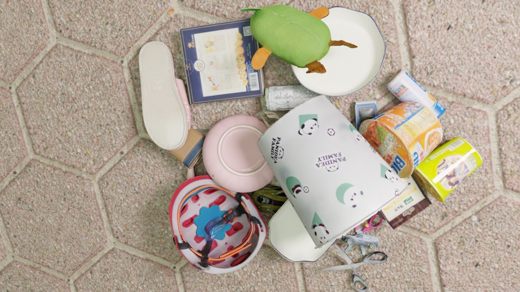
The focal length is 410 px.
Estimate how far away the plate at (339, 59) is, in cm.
90.8
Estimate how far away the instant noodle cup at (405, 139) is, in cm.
89.6
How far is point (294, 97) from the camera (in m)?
0.94
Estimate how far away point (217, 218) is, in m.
0.94
